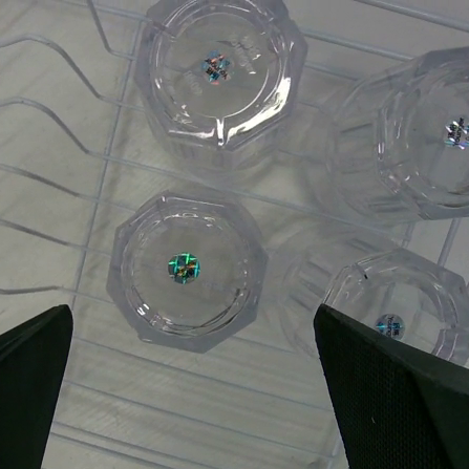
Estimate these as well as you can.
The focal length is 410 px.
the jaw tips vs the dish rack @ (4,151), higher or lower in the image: lower
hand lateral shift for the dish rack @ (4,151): 128 mm left
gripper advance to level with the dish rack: 153 mm
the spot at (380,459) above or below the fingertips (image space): below
